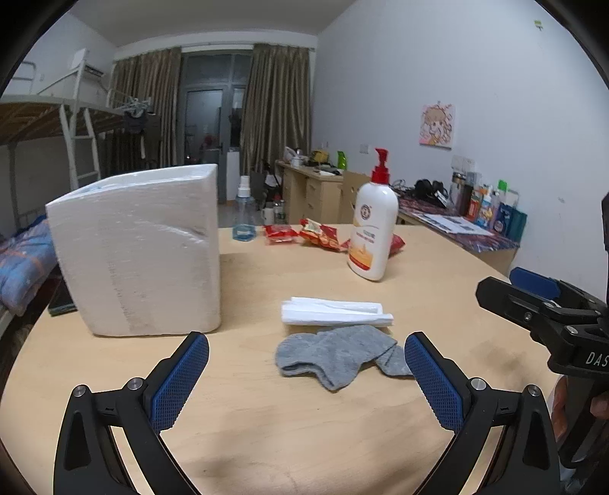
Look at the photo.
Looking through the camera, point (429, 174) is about 130.2 centimetres away.
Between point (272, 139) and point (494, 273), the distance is 348.3 centimetres.
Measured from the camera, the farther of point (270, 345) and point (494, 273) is point (494, 273).
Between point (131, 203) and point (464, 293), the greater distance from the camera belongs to point (464, 293).
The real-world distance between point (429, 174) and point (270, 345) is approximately 152.4 centimetres.
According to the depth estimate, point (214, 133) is 300.8 centimetres from the camera.
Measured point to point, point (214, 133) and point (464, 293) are 378.0 centimetres apart.
